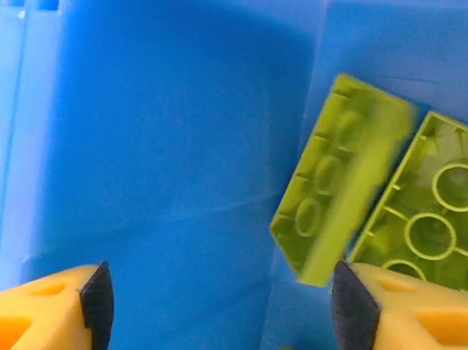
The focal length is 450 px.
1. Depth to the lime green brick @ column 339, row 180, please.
14.1 cm
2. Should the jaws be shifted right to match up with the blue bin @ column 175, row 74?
Nope
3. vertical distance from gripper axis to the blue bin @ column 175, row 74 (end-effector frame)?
Up by 3.4 cm
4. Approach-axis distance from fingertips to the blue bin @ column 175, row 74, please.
3.5 cm
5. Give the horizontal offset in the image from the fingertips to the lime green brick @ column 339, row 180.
Right by 3.8 cm
